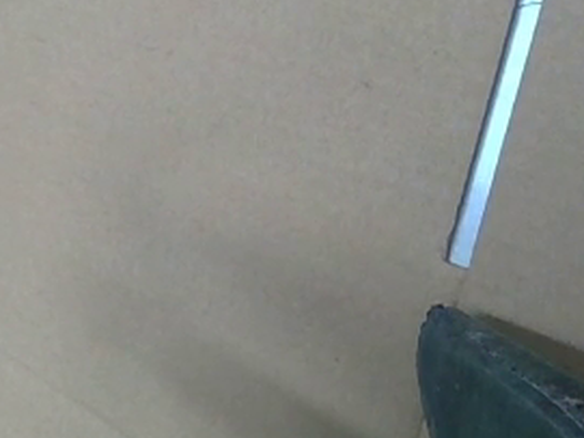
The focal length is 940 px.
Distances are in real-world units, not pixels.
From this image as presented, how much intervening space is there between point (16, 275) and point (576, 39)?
0.464 ft

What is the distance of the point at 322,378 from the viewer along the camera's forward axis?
0.170 metres

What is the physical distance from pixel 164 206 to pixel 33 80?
0.054 meters

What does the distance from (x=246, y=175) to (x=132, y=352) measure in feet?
0.159

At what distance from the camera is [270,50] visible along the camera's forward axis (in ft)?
0.585

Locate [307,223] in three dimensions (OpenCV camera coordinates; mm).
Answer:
(2, 1, 173)

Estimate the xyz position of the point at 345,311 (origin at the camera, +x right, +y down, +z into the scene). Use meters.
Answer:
(0.009, 0.016, 0.167)

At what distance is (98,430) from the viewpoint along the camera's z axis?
205 mm

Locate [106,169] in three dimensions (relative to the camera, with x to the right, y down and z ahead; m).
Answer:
(-0.041, -0.011, 0.204)

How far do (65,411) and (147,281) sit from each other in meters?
0.041

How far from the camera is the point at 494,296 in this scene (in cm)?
15.1

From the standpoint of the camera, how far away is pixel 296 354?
0.173 m

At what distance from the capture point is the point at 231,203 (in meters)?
0.183

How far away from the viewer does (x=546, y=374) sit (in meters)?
0.113

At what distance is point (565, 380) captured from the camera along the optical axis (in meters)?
0.112

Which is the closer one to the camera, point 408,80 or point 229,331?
point 408,80

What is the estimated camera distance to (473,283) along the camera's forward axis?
6.05 inches

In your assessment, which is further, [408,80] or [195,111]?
[195,111]

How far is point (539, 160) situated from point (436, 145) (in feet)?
0.057

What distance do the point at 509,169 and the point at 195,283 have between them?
6.9cm
